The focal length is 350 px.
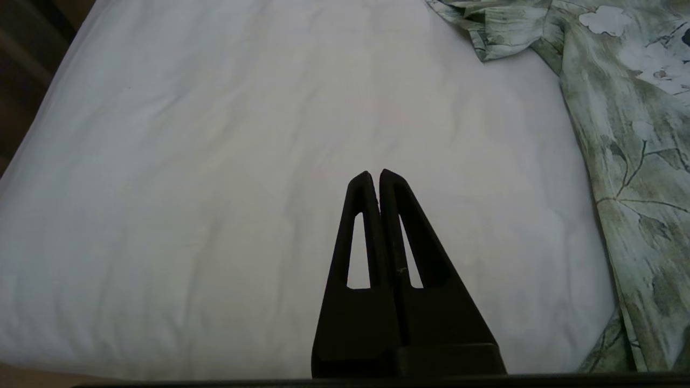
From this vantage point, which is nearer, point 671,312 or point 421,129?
point 671,312

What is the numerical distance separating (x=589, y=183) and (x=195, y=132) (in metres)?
0.334

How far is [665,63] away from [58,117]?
0.570 m

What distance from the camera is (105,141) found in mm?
336

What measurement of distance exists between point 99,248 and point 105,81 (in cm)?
19.7

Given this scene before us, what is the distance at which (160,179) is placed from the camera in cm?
31.1

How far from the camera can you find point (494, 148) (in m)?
0.285

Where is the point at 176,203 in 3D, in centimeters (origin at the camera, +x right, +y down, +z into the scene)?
(-14.4, 0.4, 29.8)

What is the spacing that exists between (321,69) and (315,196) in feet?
0.480

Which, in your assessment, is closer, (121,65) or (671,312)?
(671,312)

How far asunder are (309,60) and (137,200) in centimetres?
21.2

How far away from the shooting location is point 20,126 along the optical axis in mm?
1224

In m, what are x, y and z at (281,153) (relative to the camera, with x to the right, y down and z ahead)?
(-0.056, -0.039, 0.308)

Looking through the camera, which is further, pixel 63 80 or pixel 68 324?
pixel 63 80

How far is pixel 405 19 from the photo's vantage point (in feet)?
1.243

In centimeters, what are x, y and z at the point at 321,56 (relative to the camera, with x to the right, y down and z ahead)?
(-2.5, -14.7, 36.2)

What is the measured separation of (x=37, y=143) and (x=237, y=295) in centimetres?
27.3

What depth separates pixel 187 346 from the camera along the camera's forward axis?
0.252 metres

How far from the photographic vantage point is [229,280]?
26.4 centimetres

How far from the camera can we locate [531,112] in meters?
0.298

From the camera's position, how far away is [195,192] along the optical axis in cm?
30.0
